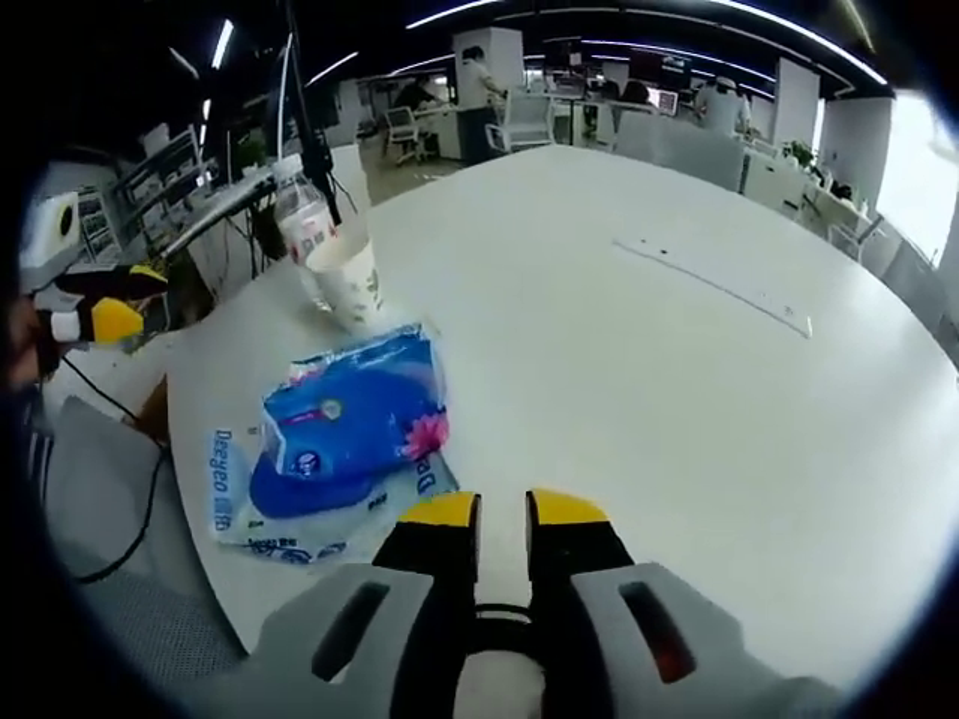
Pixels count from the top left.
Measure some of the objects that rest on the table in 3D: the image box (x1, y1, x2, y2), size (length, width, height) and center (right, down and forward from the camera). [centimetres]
1. blue wet wipes package: [250, 325, 448, 515]; [16.3, 11.5, 5.2]; [-10.3, 4.1, 20.2] cm

